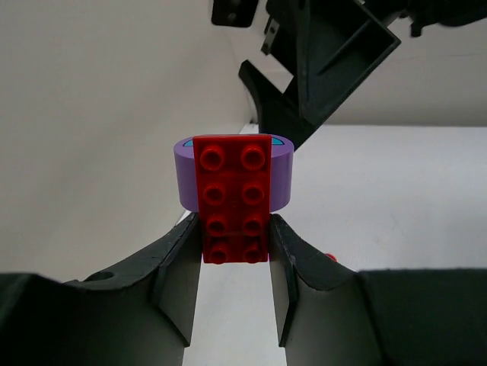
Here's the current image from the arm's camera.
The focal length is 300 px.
The span of the small red plastic brick at (232, 163) from edge to edge is 3.1 cm.
